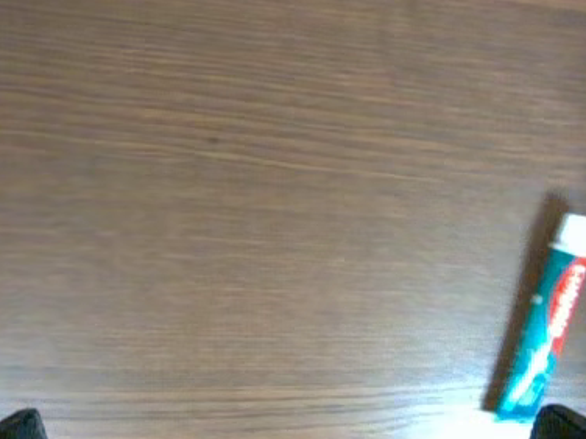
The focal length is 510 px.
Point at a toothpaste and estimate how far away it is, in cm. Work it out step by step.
Position in the image: (555, 296)
Opposite edges: (515, 419), (582, 215)
Apparent span = √((582 − 515)² + (419 − 215)²) = 215 px
Actual span ≈ 14.0 cm
Depth = focal length × actual span / apparent span = 510 × 14.0 / 215 = 33.2 cm
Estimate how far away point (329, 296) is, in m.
0.314
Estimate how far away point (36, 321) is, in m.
0.297
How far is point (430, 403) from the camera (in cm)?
33.8
